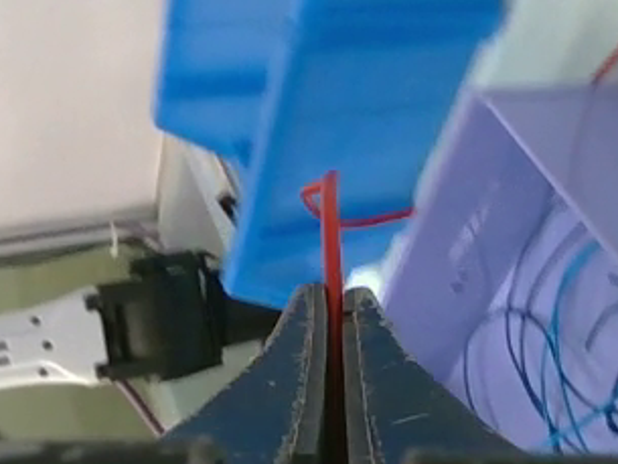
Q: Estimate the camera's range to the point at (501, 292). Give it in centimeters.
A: Somewhere near 39.5 centimeters.
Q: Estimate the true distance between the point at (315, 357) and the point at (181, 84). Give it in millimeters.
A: About 417 millimeters apart.
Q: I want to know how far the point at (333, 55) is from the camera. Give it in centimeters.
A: Roughly 33.9 centimeters from the viewpoint.
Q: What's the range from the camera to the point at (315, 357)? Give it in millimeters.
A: 103 millimeters from the camera.
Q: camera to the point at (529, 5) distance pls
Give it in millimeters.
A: Roughly 351 millimeters from the viewpoint.
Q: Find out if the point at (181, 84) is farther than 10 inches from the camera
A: Yes.
